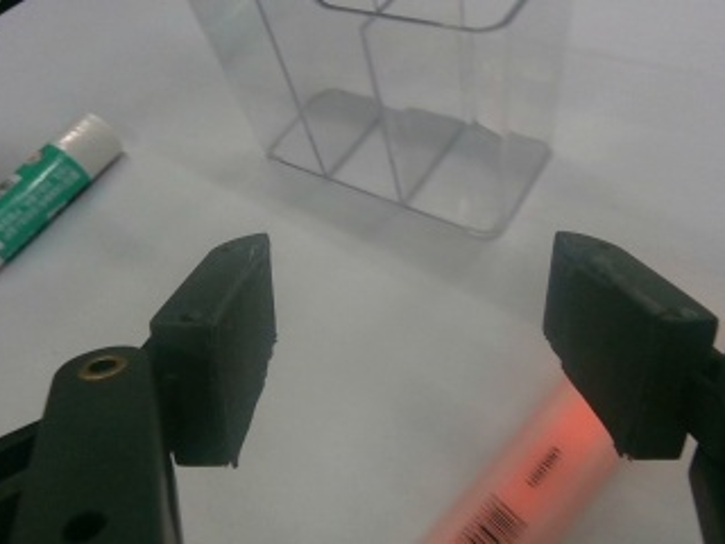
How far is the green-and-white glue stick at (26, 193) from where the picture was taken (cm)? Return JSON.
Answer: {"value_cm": 23.6}
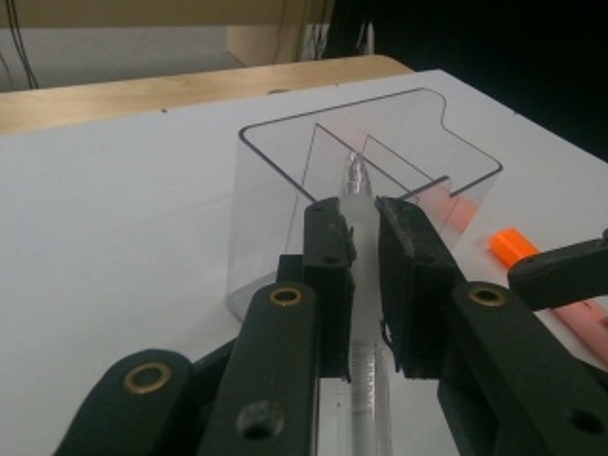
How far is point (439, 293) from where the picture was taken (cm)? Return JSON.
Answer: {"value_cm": 7.6}
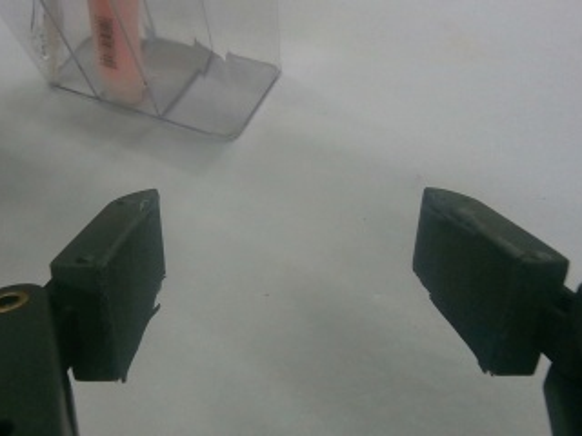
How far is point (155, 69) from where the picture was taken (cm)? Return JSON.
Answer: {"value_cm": 16.8}
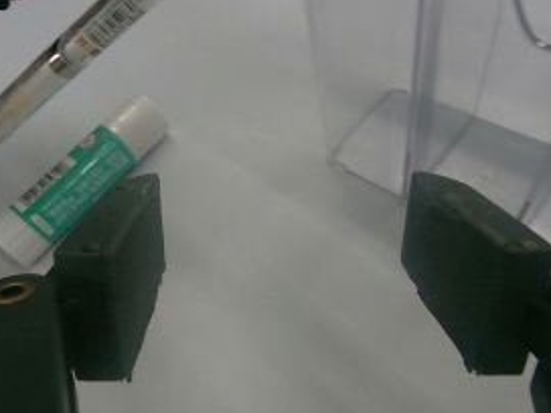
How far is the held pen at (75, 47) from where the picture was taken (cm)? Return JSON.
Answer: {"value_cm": 13.2}
